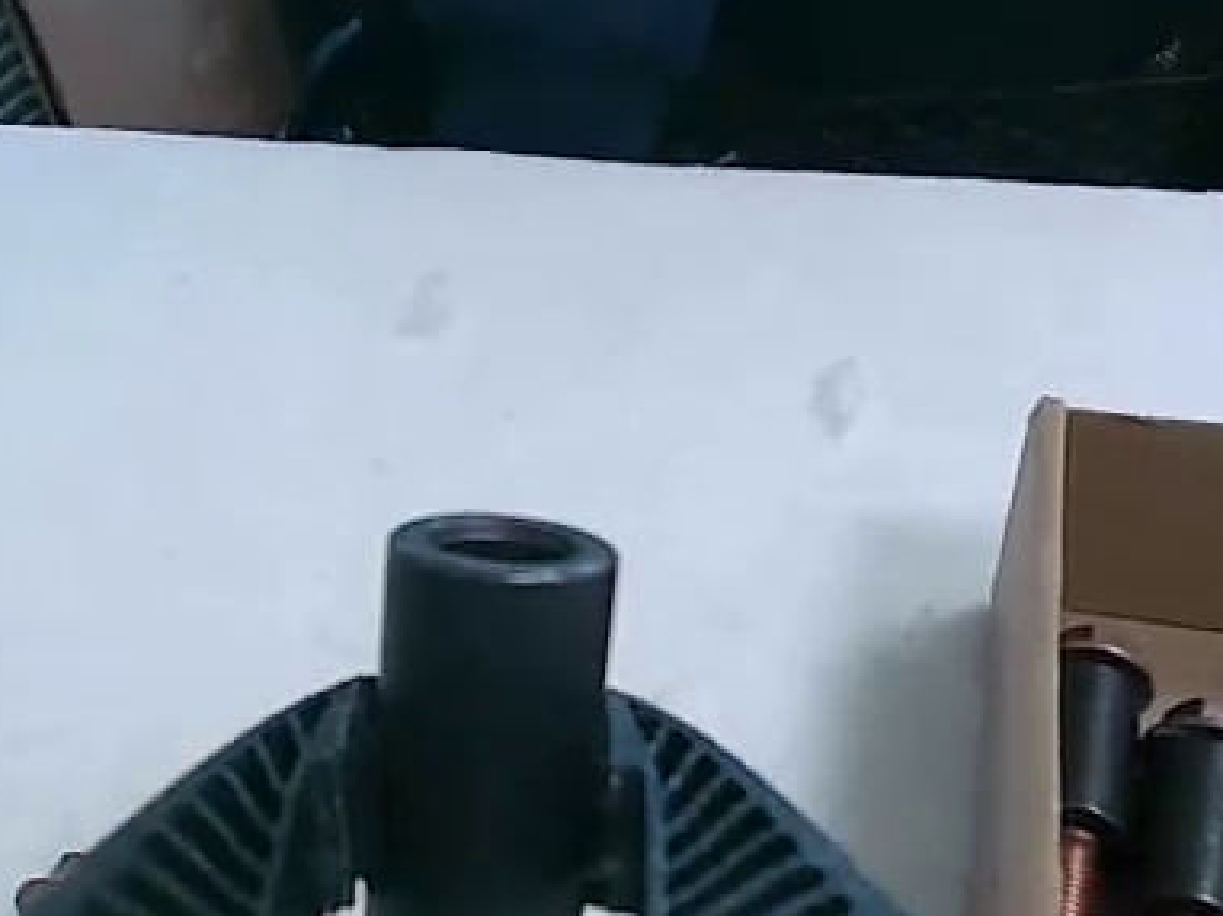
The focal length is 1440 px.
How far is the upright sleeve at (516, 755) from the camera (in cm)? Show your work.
True size: about 1.9 cm
Edge pixels: (383, 748), (604, 760)
Size in the image = sqrt((604 - 383)^2 + (760 - 748)^2) = 221 px
Depth = focal length * true size / size in the image = 1440 * 1.9 / 221 = 12.4 cm
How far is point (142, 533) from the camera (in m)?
0.317
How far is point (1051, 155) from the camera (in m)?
0.669
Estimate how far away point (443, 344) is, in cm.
37.1
